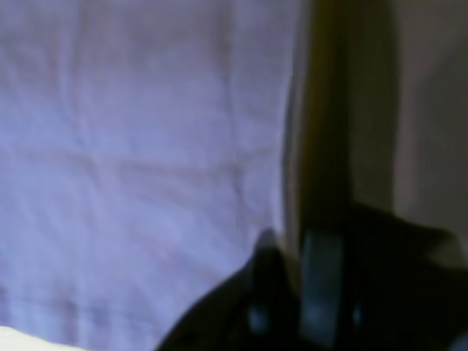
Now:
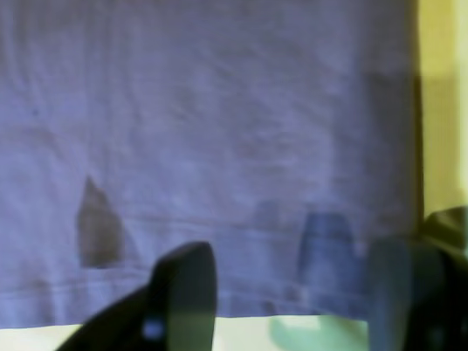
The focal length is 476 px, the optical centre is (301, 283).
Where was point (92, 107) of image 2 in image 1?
[133, 147]
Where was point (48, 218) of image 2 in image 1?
[83, 244]
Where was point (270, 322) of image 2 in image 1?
out of view
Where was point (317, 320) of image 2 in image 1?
out of view
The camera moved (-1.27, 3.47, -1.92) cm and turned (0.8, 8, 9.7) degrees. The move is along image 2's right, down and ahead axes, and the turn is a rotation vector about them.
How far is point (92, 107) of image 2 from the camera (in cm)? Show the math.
Match in image 1: (133, 147)
Lens distortion: small
Without the rotation = (133, 147) rotated by (-0.8, -8, -9.7) degrees = (33, 183)
Shift in y = 183 − 107 = 76 px
Pixels from centre = 183 − 283 = -100 px
Depth = (focal length × move down − pixels from centre × move ahead) ÷ shift = (476 × 3.47 − (-100) × (-1.92)) ÷ 76 = (1651.72 − 192) ÷ 76 = 1459.72 ÷ 76 = 19.2 cm
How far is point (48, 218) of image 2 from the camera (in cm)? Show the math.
Match in image 1: (83, 244)
Lens distortion: small
Without the rotation = (83, 244) rotated by (-0.8, -8, -9.7) degrees = (-6, 294)
Shift in y = 294 − 218 = 76 px
Pixels from centre = 294 − 283 = 11 px
Depth = (focal length × move down − pixels from centre × move ahead) ÷ shift = (476 × 3.47 − 11 × (-1.92)) ÷ 76 = (1651.72 − (-21.12)) ÷ 76 = 1672.84 ÷ 76 = 22.0 cm
